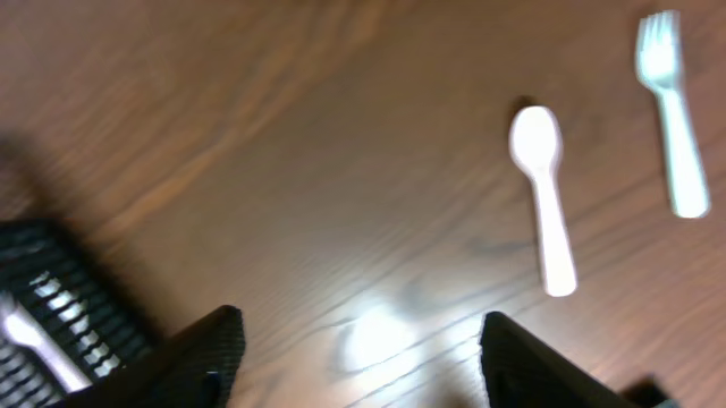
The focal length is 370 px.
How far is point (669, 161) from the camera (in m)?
0.291
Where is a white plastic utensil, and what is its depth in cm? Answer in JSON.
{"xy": [535, 139], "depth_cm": 28.7}
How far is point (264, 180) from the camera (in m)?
0.310
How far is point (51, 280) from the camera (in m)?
0.284
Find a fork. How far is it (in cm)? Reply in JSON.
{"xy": [659, 64], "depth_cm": 27.9}
